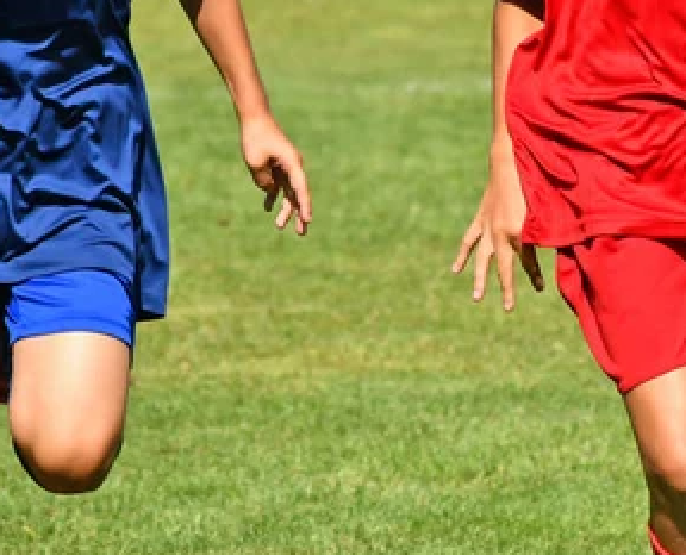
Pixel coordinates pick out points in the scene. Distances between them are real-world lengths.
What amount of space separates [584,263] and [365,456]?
745 centimetres

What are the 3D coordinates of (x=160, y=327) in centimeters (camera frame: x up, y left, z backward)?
(-20, 75, -2175)

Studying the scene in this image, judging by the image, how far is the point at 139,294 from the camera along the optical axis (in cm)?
1214

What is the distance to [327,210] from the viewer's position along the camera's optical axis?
1004 inches

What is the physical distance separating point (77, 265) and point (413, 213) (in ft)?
44.6

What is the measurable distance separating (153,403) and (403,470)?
2299 mm

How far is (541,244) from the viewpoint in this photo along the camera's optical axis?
1037 cm

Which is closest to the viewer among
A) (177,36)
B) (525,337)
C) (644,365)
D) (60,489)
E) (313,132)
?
(644,365)

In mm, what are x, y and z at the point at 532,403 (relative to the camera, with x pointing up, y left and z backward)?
(-451, -676, -18977)

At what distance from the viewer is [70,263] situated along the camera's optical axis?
38.6 ft

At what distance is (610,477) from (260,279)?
6.58 metres

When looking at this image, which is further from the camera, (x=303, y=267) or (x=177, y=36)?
(x=177, y=36)

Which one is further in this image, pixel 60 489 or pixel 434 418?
pixel 434 418

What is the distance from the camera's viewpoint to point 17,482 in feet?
56.7

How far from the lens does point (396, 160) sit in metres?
27.2

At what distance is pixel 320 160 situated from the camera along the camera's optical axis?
27240 mm

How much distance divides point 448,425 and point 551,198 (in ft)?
26.3

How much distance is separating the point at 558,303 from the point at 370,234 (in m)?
2.60

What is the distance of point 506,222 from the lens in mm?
10410

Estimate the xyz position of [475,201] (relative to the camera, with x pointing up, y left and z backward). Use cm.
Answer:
(37, -64, -2594)

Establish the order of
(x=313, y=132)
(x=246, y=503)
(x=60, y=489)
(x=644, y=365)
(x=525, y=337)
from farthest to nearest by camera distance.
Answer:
(x=313, y=132)
(x=525, y=337)
(x=246, y=503)
(x=60, y=489)
(x=644, y=365)

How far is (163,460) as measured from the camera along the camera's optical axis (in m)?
17.6

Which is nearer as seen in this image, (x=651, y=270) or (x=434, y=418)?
(x=651, y=270)
